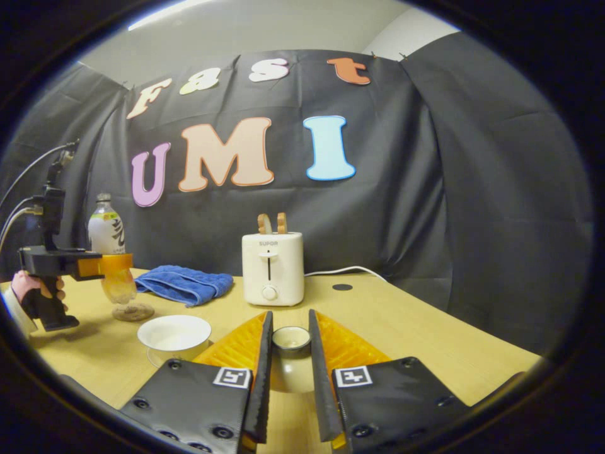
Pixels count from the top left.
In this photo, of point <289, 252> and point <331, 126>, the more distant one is point <331, 126>.
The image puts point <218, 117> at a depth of 27 inches.
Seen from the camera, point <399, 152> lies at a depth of 24 inches.
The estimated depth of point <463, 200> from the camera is 19 inches.
